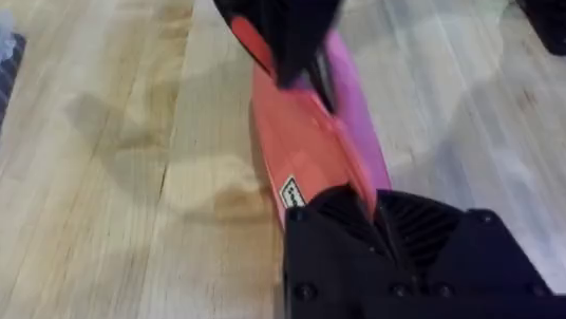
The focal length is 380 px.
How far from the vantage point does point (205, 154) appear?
1.095 ft

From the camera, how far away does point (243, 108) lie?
364 mm

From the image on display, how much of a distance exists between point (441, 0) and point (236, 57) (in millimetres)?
257

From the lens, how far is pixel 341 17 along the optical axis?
44.1cm

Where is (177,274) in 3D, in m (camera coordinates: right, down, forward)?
(-0.076, 0.082, 0.276)

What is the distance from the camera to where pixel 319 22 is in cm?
14.4

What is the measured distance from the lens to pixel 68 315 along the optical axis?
26.1 cm

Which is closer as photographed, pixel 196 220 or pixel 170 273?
pixel 170 273

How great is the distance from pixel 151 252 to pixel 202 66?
0.655ft

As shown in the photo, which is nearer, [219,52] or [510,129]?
[510,129]

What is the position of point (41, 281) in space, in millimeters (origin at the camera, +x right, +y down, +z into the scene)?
(-173, 87, 274)

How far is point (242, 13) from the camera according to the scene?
0.614ft

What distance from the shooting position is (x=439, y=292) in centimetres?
10.3

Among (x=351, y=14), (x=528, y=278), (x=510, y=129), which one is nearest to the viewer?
(x=528, y=278)

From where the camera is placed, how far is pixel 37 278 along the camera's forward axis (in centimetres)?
27.5

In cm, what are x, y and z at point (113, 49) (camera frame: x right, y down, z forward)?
(-18.2, -11.8, 41.1)

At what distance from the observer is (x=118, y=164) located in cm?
32.9

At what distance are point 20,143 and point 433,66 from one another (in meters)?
0.40

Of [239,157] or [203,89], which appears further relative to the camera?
[203,89]

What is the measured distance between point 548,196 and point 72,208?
0.38m

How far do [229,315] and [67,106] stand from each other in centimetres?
25.4

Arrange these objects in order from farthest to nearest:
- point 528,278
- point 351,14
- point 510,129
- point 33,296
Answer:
point 351,14 → point 510,129 → point 33,296 → point 528,278

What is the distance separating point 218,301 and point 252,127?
0.15 meters
